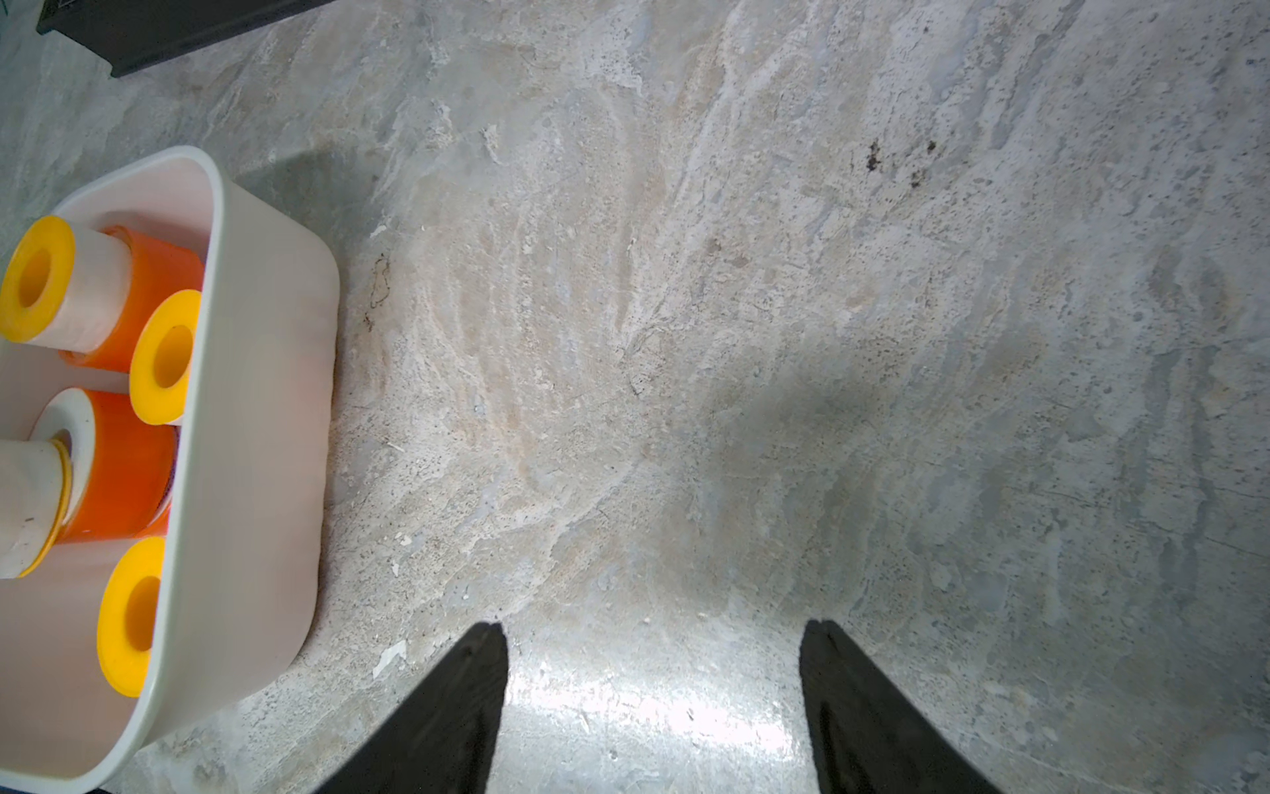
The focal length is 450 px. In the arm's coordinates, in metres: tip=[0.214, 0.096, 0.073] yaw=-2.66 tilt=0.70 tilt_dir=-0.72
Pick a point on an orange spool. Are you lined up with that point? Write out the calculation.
Orange spool: pixel (165, 266)
Where the gripper would land if lowered vertically: (702, 580)
Error right in the image ≈ -0.258 m
Error up in the image ≈ 0.128 m
Image right, in the arm's axes = (cos(yaw), sin(yaw)) = (cos(-2.66), sin(-2.66)) = (-0.886, -0.463)
Image up, in the arm's axes = (-sin(yaw), cos(yaw)) = (0.463, -0.886)
Move = error right × image right + error up × image up = -0.258 × (-0.886, -0.463) + 0.128 × (0.463, -0.886) = (0.288, 0.006) m
New position = tip + move = (0.214, 0.096) + (0.288, 0.006) = (0.502, 0.102) m
Length of the move = √(0.288² + 0.006²) = 0.288 m
Lined up (within 0.02 m)? 0.288 ≥ 0.02, so no
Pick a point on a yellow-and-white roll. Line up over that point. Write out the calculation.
Yellow-and-white roll: pixel (165, 345)
Where the gripper would land if lowered vertically: (702, 580)
Error right in the image ≈ -0.240 m
Error up in the image ≈ 0.088 m
Image right, in the arm's axes = (cos(yaw), sin(yaw)) = (cos(-2.66), sin(-2.66)) = (-0.886, -0.463)
Image up, in the arm's axes = (-sin(yaw), cos(yaw)) = (0.463, -0.886)
Move = error right × image right + error up × image up = -0.240 × (-0.886, -0.463) + 0.088 × (0.463, -0.886) = (0.253, 0.033) m
New position = tip + move = (0.214, 0.096) + (0.253, 0.033) = (0.467, 0.129) m
Length of the move = √(0.253² + 0.033²) = 0.255 m
Lined up to begin with (within 0.02 m)? 0.255 ≥ 0.02, so no
